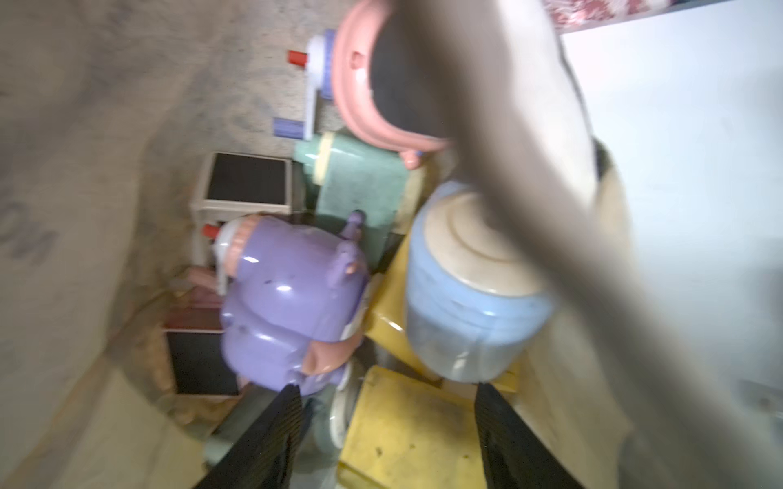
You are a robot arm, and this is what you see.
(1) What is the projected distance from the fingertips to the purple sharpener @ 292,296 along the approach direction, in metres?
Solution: 0.042 metres.
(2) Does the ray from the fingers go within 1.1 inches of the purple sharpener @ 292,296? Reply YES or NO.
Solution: NO.
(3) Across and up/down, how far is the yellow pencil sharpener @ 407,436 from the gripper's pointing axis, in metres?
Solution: 0.009 metres right / 0.068 metres down.
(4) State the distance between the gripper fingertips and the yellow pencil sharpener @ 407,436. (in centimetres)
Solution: 7.4 centimetres.
